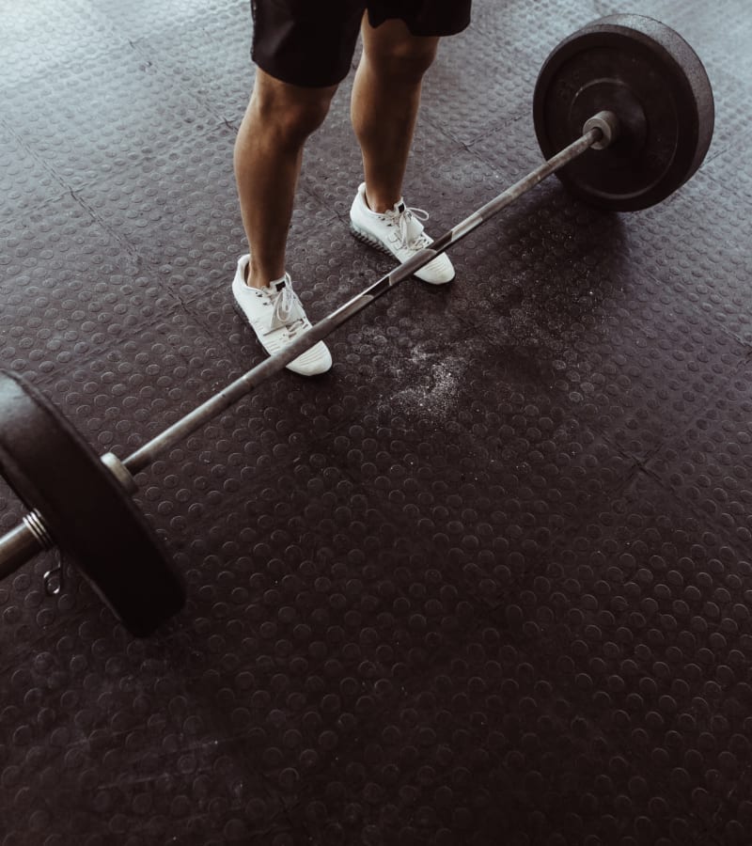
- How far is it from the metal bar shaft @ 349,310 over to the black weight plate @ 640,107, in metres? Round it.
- 0.9 m.
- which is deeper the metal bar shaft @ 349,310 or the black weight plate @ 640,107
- The black weight plate.
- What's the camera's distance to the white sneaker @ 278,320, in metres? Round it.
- 2.4 m.
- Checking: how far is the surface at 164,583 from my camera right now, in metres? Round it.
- 1.9 m.
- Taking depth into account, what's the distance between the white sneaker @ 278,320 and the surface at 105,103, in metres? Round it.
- 0.9 m.
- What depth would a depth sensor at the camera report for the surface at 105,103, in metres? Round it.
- 2.9 m.
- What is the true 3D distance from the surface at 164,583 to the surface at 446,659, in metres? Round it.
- 0.5 m.
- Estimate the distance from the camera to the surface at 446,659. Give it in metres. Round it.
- 2.1 m.
